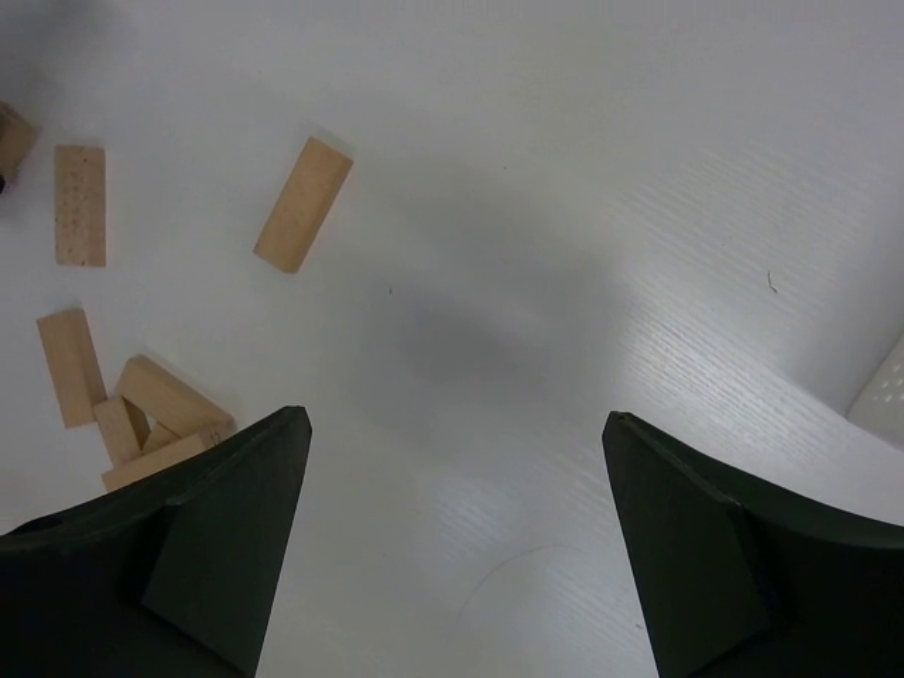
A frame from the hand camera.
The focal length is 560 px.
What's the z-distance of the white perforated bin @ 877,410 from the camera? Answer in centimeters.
Depth: 27.2 cm.

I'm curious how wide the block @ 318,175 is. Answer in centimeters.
The block @ 318,175: about 2.9 cm.

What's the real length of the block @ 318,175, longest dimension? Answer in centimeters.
Approximately 7.4 cm.

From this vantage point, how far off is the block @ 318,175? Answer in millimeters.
The camera is 313 mm from the block @ 318,175.

